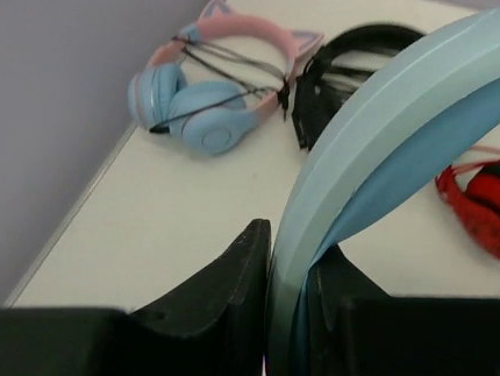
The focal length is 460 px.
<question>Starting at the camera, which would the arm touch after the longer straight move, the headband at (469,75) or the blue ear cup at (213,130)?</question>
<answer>the blue ear cup</answer>
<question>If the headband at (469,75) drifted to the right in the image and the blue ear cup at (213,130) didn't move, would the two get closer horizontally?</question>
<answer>no</answer>
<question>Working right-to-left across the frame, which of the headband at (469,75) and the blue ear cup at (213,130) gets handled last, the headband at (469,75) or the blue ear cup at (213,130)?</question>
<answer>the blue ear cup</answer>
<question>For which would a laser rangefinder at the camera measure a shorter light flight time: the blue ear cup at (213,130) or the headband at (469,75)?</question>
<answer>the headband</answer>
